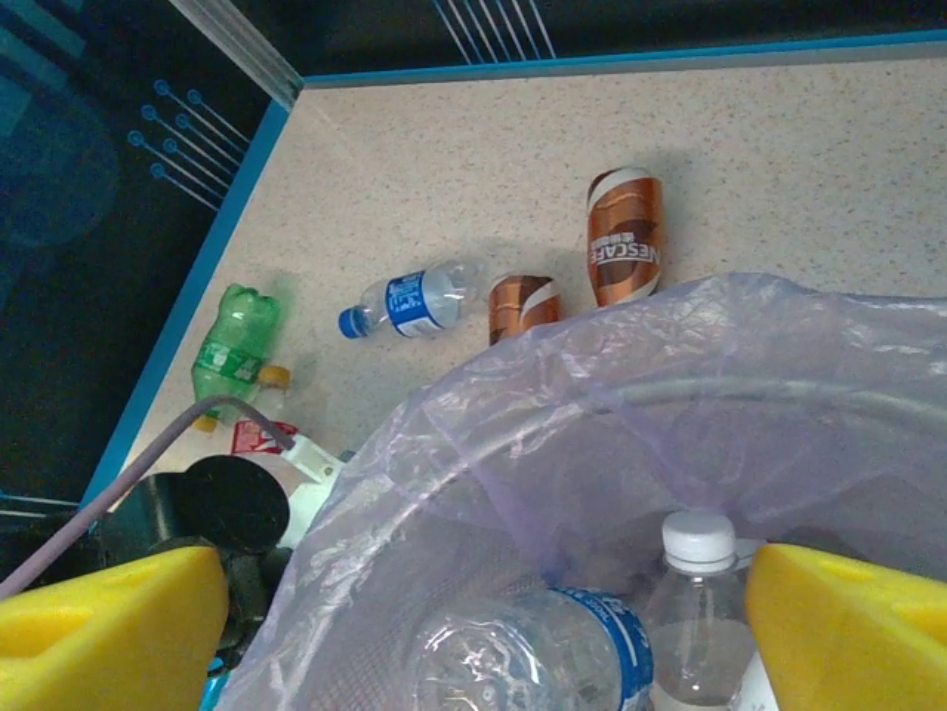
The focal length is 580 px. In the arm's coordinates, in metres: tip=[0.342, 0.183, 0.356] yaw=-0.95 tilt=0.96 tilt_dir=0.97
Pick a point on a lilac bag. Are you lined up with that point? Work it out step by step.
Lilac bag: pixel (666, 371)
Spot straight below the gripper: (712, 605)
Error right in the picture ~ 0.026 m (measured in the arm's xy plane; from this camera angle, the point appears left of the landing spot)
Error up in the picture ~ 0.050 m
Picture right, in the arm's axes = (cos(yaw), sin(yaw)) = (cos(-0.95), sin(-0.95)) = (0.582, -0.813)
Picture up, in the arm's axes = (-sin(yaw), cos(yaw)) = (0.813, 0.582)
Move = error right * picture right + error up * picture up = 0.026 * (0.582, -0.813) + 0.050 * (0.813, 0.582) = (0.056, 0.008) m
New position = tip + move = (0.342, 0.183) + (0.056, 0.008) = (0.398, 0.191) m
Length of the move = sqrt(0.056**2 + 0.008**2) = 0.057 m
Lined up (within 0.02 m)? 0.057 >= 0.02, so no
